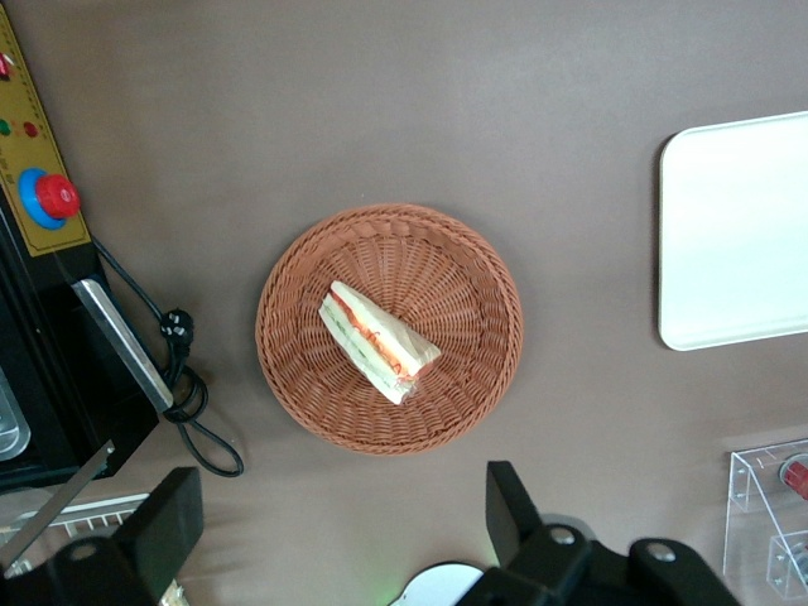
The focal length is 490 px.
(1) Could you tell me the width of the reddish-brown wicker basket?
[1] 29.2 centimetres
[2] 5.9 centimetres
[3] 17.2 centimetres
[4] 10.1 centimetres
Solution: 1
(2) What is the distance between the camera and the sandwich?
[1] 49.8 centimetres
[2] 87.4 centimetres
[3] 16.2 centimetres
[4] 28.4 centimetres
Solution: 1
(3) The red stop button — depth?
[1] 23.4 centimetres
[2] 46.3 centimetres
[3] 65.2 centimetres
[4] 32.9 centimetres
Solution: 2
